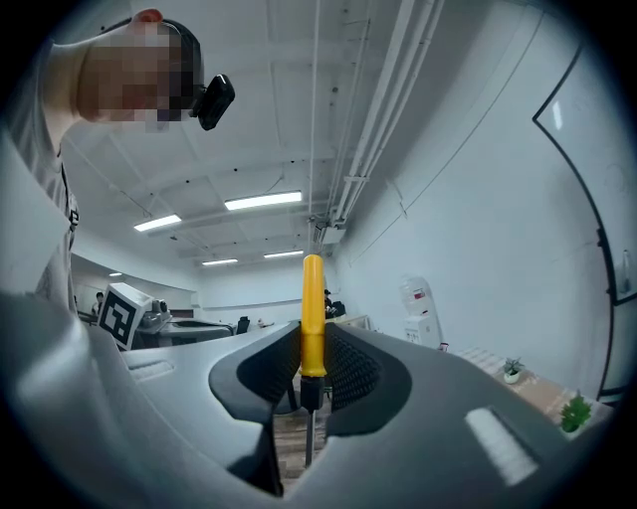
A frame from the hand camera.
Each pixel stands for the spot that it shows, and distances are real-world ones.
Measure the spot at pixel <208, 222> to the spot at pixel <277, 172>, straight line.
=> Close to 2086mm.
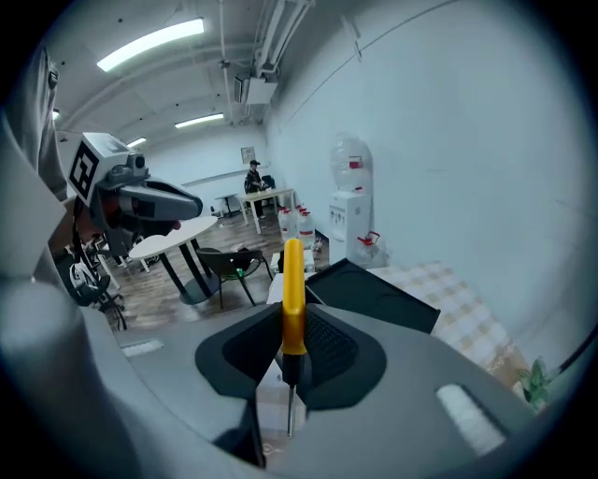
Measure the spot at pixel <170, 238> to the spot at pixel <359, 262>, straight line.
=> Close to 1711mm.
